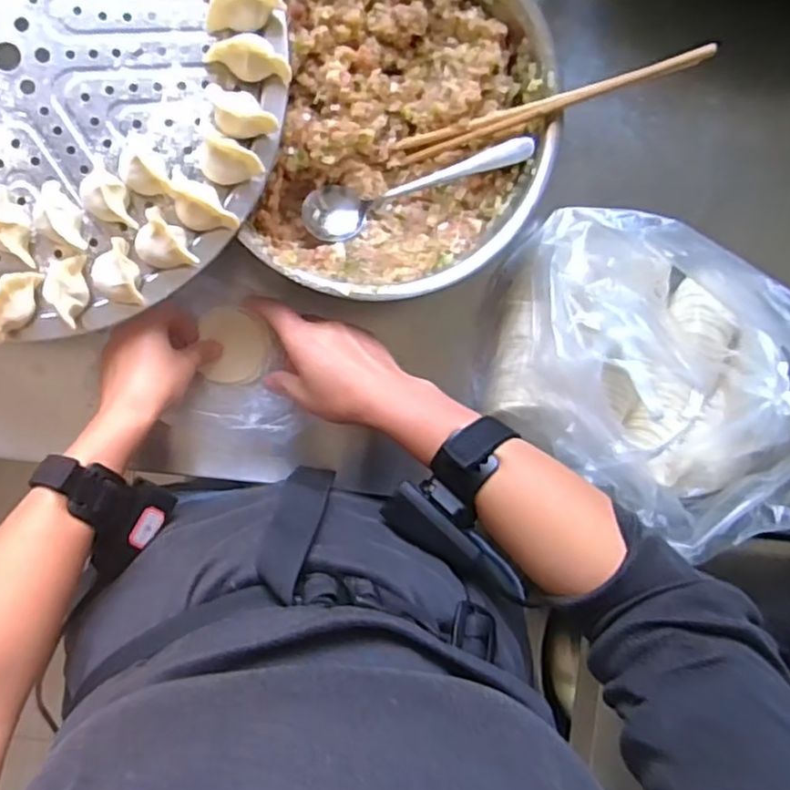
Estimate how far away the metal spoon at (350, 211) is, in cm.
49.0
